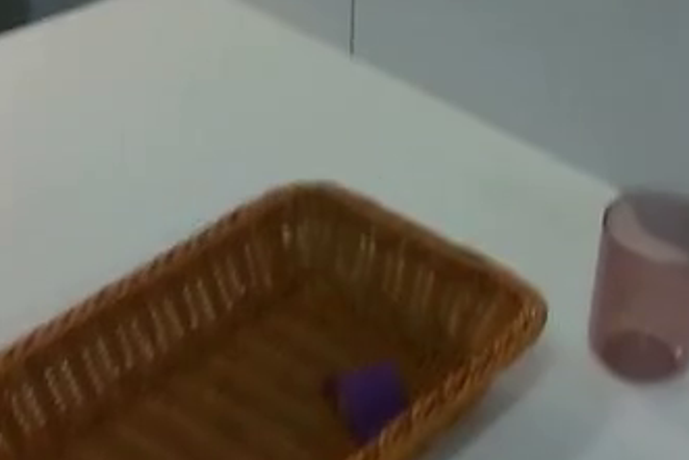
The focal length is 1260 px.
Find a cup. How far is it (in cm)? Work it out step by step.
Location: (662, 242)
Opposite edges: (646, 379), (669, 195)
Apparent span = √((669 − 646)² + (379 − 195)²) = 185 px
True span ≈ 10.8 cm
Depth = focal length × true span / apparent span = 1260 × 10.8 / 185 = 73.6 cm
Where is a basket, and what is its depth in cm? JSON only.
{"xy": [159, 436], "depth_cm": 68.1}
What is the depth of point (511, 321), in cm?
68.6
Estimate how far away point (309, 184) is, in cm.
78.0
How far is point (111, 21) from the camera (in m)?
1.091
